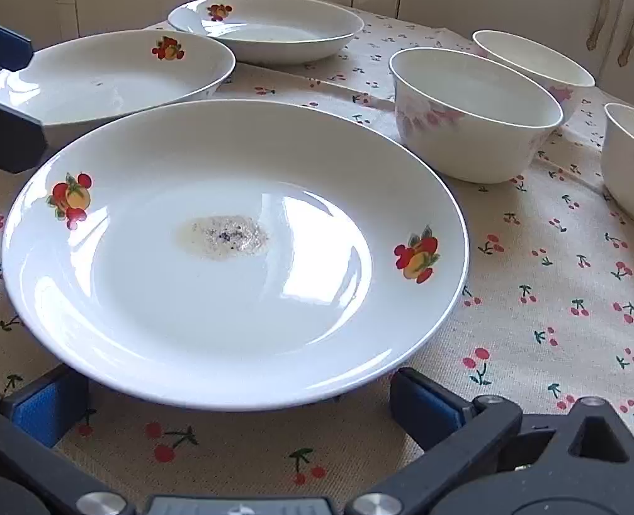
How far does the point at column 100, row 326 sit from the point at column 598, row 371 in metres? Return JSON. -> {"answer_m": 0.198}
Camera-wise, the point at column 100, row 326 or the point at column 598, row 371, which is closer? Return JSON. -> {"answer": "point at column 100, row 326"}
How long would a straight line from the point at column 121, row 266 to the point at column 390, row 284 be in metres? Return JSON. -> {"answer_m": 0.106}
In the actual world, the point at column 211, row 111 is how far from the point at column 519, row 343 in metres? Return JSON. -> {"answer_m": 0.186}
